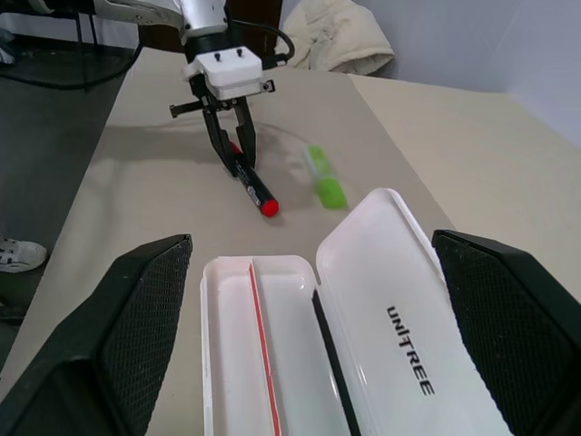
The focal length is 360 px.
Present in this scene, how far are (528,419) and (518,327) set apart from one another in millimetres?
16

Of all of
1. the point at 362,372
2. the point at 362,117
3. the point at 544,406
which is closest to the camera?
the point at 544,406

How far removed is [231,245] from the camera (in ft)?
1.021

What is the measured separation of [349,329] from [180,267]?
171 mm

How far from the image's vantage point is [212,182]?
36.6 centimetres

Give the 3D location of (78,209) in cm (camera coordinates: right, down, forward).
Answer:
(-17.8, -0.7, 30.6)

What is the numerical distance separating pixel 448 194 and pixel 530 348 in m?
0.421

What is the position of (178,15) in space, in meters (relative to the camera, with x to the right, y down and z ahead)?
(-0.097, -0.182, 0.320)

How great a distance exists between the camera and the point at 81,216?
0.988 ft

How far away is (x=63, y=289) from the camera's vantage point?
252mm

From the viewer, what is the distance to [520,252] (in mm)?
76

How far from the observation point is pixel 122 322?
0.204ft

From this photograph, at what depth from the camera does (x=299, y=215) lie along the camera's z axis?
1.170ft

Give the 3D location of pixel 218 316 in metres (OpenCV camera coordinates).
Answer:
(-0.049, 0.073, 0.263)

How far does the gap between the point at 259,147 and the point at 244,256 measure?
18.3 cm

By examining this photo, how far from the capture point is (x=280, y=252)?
1.055 ft

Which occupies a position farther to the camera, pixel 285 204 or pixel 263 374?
pixel 285 204

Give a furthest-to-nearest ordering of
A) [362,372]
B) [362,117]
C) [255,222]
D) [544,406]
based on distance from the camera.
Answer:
[362,117]
[255,222]
[362,372]
[544,406]

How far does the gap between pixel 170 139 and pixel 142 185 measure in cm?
8.7

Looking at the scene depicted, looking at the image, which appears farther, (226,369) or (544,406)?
(226,369)

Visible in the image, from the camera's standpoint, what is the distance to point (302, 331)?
266mm

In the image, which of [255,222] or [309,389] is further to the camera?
[255,222]

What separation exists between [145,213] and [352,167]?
0.247 meters
